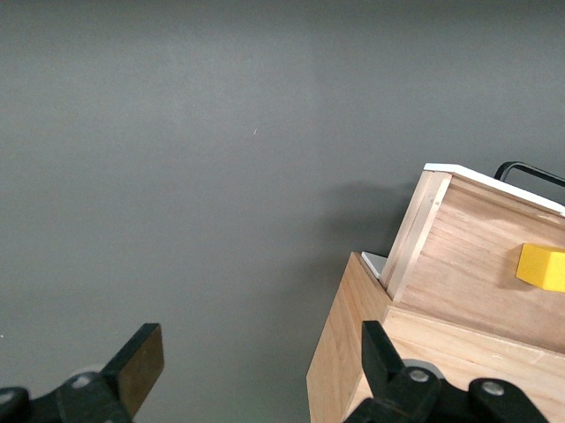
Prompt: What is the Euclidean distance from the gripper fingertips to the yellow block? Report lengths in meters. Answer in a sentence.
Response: Measured at the fingertips, my distance to the yellow block is 0.420m.

